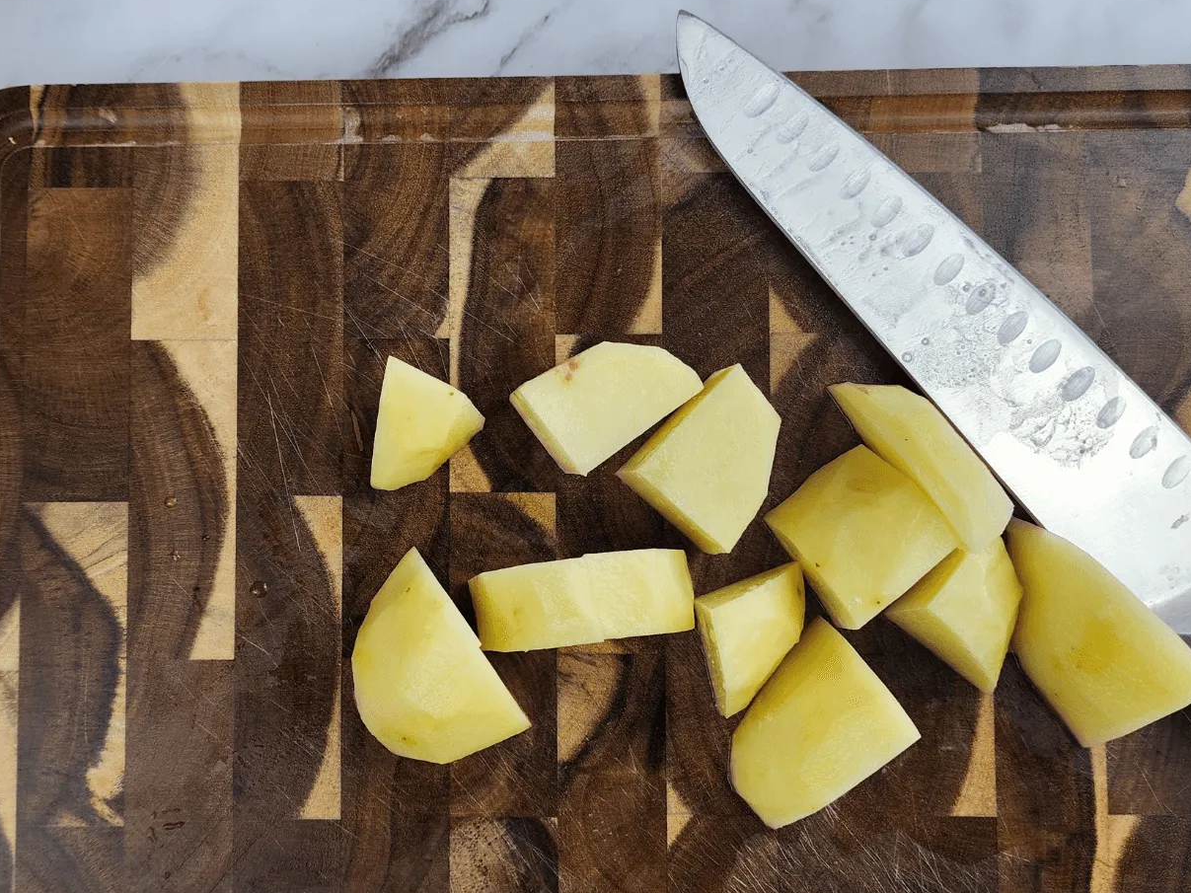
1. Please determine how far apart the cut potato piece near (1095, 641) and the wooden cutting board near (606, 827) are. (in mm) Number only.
139
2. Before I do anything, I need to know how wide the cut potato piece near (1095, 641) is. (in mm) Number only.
36
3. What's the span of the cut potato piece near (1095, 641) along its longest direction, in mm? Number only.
64
